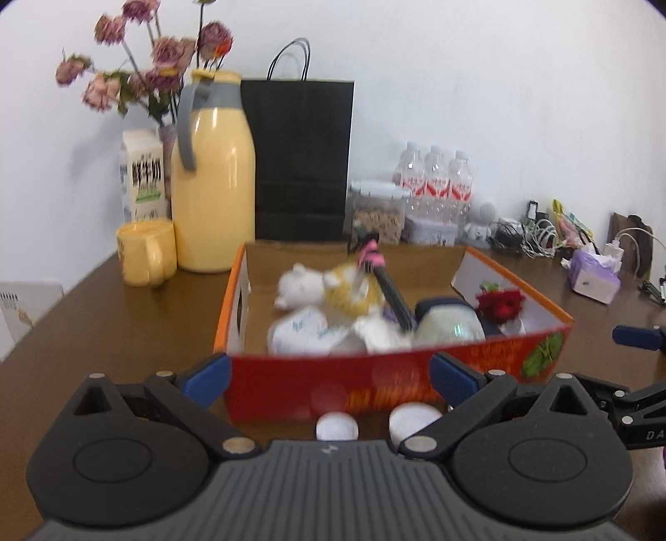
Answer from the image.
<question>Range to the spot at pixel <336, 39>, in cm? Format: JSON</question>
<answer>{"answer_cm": 54.3}</answer>
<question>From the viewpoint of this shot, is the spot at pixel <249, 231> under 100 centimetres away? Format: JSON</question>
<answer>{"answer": true}</answer>
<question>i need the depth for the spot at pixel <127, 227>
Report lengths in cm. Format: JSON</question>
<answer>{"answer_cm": 41.6}</answer>
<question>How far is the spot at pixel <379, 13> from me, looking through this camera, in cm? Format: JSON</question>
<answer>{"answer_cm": 51.9}</answer>
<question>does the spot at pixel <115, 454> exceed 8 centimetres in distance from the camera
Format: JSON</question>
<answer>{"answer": false}</answer>
